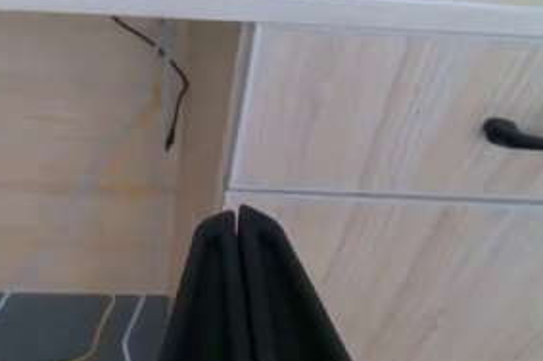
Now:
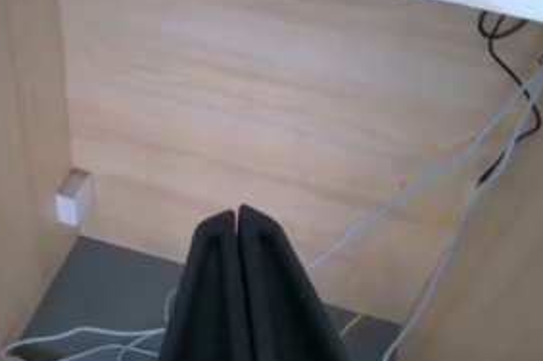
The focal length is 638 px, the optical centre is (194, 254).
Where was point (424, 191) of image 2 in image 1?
[132, 166]
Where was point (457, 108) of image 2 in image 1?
[123, 79]
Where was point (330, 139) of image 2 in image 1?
[19, 135]
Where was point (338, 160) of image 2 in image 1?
[37, 154]
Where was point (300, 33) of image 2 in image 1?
out of view
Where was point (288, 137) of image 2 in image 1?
out of view
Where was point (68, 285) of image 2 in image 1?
out of view
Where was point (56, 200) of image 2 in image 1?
out of view
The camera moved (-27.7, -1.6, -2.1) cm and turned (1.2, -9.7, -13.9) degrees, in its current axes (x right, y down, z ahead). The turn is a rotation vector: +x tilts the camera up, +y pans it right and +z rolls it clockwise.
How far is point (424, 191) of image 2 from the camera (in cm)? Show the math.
Same point in image 1: (132, 166)
Lens distortion: small
Without the rotation = (132, 166) rotated by (-1.2, 9.7, 13.9) degrees = (261, 180)
Parallax in x = 261 - 424 = -163 px
Pixels from centre = 261 - 194 = 67 px
Depth = (focal length * move right - pixels from centre * move ahead) / parallax = (638 * (-27.7) - 67 * (-2.1)) / (-163) = (-17672.6 - (-140.7)) / (-163) = -17531.9 / (-163) = 107.6 cm
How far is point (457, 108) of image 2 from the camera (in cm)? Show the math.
Same point in image 1: (123, 79)
Lens distortion: small
Without the rotation = (123, 79) rotated by (-1.2, 9.7, 13.9) degrees = (273, 94)
Parallax in x = 273 - 457 = -184 px
Pixels from centre = 273 - 194 = 79 px
Depth = (focal length * move right - pixels from centre * move ahead) / parallax = (638 * (-27.7) - 79 * (-2.1)) / (-184) = (-17672.6 - (-165.9)) / (-184) = -17506.7 / (-184) = 95.1 cm
